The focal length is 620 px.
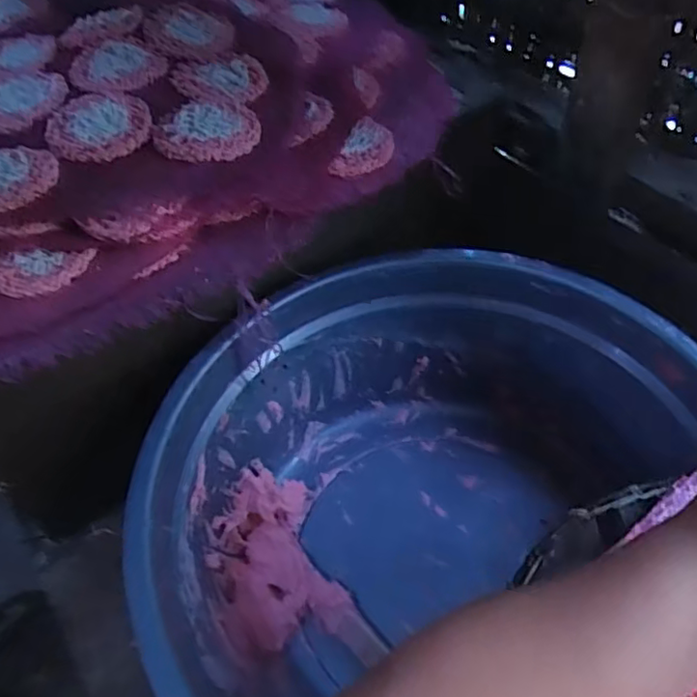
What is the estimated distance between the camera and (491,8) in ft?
2.455

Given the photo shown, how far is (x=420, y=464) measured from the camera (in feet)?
1.953

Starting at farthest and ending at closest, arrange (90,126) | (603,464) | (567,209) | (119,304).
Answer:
(567,209) > (603,464) > (90,126) > (119,304)

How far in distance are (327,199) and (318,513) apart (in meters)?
0.282

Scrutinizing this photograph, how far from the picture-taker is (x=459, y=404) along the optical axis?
607 millimetres

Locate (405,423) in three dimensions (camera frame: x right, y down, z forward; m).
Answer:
(0.058, 0.075, 0.626)

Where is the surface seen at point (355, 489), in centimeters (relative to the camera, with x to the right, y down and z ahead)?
(0.7, 13.2, 58.2)

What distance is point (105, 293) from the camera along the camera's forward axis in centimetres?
41.3

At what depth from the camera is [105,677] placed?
48.4 centimetres

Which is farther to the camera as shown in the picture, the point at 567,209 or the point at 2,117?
the point at 567,209

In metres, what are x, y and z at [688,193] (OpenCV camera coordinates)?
(0.329, -0.150, 0.603)

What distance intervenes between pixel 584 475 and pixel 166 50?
20.69 inches

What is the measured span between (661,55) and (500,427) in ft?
1.329

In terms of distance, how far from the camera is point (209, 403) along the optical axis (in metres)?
0.471

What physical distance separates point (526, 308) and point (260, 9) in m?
0.406

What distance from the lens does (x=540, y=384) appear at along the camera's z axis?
563mm

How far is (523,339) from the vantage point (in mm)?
560

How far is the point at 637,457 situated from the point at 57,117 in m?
0.541

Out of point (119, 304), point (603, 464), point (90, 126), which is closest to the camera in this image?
point (119, 304)

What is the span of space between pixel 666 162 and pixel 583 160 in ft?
0.385

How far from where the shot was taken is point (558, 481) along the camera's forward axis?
0.561 m

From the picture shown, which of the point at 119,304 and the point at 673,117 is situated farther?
the point at 673,117

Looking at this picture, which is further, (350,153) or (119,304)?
(350,153)
